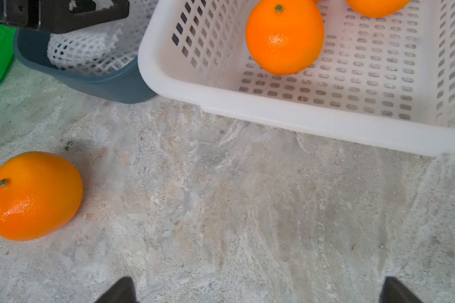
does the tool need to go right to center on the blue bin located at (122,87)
Nope
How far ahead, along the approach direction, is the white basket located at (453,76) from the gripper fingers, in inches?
6.8 inches along the approach axis.
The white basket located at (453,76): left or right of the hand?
Should be right.
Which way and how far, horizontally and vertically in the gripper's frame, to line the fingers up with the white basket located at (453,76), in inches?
Go 6.7 inches to the right and 0.8 inches up.
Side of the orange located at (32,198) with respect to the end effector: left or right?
Left!
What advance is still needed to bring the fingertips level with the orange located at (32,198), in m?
0.126 metres along the approach axis.
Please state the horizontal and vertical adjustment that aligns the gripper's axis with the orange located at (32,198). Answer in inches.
The sideways and vertical offset from the gripper's axis to the orange located at (32,198) is 7.6 inches to the left and 2.6 inches down.
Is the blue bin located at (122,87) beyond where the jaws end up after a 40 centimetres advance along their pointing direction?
Nope
